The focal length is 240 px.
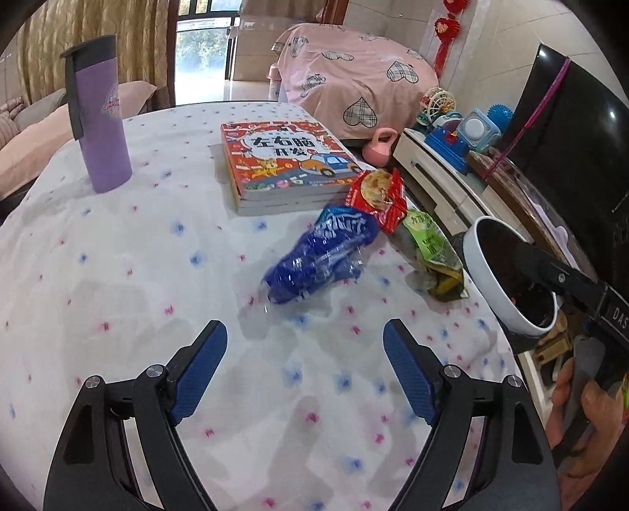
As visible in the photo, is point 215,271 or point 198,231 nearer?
point 215,271

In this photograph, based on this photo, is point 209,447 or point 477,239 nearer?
point 209,447

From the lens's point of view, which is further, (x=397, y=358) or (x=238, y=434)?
(x=238, y=434)

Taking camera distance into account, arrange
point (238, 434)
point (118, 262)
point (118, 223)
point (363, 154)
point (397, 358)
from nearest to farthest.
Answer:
point (397, 358) → point (238, 434) → point (118, 262) → point (118, 223) → point (363, 154)

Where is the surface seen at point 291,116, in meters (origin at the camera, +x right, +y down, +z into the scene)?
(-0.022, -0.284, 0.430)

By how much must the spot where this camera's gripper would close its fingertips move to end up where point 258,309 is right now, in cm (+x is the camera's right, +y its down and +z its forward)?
(-3.3, 0.4, 4.9)

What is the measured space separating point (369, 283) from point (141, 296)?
0.647 feet

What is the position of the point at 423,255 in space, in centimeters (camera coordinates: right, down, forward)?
(12.5, -0.3, 22.9)

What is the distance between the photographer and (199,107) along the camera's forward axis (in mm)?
409

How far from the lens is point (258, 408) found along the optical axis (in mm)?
134

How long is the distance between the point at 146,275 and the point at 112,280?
36mm

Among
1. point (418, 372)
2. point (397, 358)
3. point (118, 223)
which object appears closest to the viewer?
point (418, 372)

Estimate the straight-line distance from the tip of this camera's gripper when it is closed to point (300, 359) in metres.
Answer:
0.048

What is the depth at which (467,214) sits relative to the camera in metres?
0.877

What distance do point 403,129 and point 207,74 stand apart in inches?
111.92

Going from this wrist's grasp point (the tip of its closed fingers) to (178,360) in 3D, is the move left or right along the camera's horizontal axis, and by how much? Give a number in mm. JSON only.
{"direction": "left", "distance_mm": 46}

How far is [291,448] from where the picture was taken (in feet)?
0.393

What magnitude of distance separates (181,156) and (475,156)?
109.0 cm

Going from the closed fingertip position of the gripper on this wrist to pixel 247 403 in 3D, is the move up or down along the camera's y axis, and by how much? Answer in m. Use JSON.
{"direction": "down", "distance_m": 0.060}

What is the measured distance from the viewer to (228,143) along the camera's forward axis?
0.872ft

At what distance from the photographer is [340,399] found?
14.7 cm

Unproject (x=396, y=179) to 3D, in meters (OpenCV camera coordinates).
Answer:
(0.096, -0.080, 0.226)

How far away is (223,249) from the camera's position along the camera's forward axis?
0.677 ft

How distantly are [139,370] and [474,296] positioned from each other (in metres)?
0.322

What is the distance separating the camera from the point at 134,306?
0.156m

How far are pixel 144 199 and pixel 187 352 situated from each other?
0.724 ft

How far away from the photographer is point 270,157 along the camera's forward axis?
0.264m
